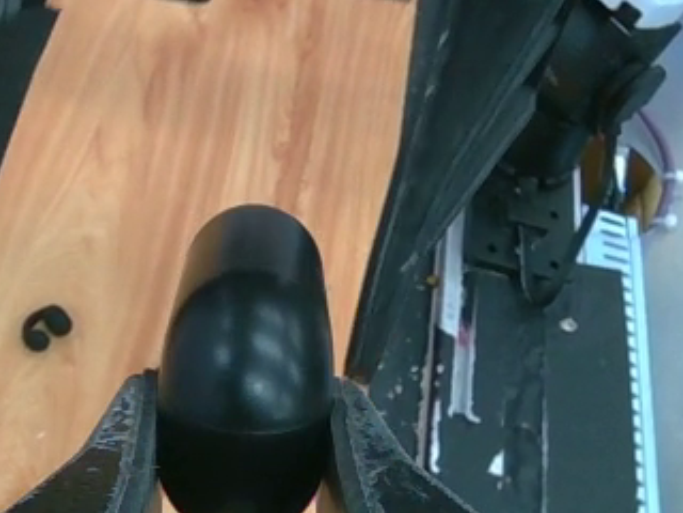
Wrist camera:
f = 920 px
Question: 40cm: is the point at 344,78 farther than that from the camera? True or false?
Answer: True

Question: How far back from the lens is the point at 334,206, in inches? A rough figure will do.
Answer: 23in

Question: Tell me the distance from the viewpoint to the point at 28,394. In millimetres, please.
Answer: 453mm

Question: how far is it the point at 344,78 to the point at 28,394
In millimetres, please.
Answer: 313mm

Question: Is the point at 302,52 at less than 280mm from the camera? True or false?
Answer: False

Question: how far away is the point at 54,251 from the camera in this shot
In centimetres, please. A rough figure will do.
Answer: 50cm

